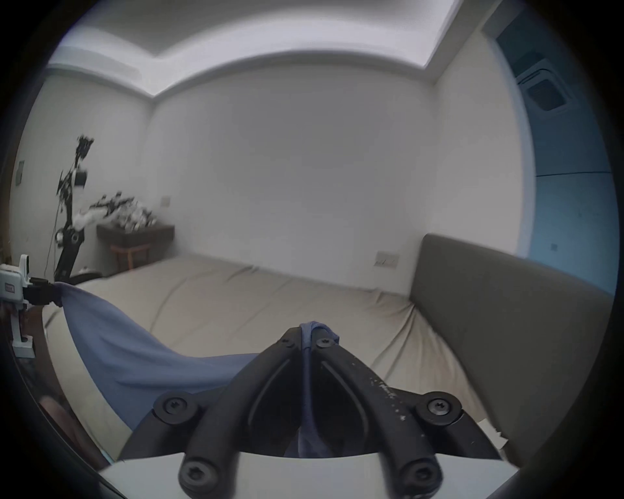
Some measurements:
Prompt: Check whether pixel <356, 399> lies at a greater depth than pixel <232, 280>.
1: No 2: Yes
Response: 1

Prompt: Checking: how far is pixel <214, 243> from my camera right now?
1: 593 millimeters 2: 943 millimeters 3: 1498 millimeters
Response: 3

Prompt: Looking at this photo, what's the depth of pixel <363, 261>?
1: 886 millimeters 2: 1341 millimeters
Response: 2

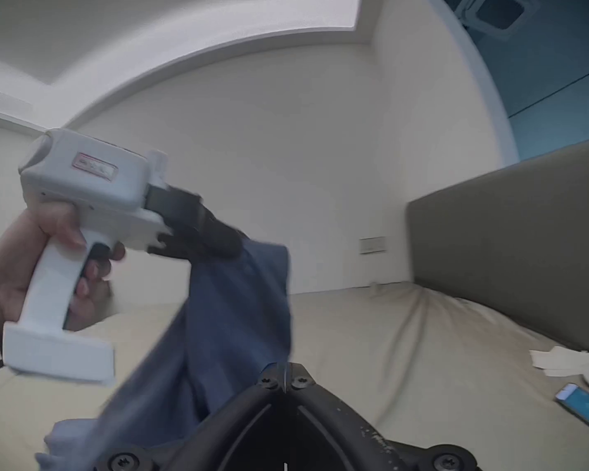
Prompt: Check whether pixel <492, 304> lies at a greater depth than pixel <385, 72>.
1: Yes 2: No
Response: 2

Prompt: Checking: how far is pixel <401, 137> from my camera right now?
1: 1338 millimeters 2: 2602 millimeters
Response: 1

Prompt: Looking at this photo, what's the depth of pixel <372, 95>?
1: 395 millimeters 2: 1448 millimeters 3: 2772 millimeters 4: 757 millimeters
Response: 2

